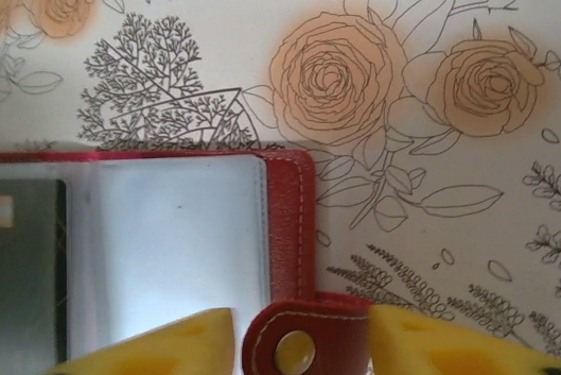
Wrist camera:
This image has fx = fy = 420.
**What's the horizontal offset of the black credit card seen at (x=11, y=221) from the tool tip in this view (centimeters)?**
Left: 10.0 centimeters

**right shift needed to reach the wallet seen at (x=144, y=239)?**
No

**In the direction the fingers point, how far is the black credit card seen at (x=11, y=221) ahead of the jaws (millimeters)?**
Around 51 millimeters

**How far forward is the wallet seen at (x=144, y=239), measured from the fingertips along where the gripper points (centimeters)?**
Around 4.5 centimeters

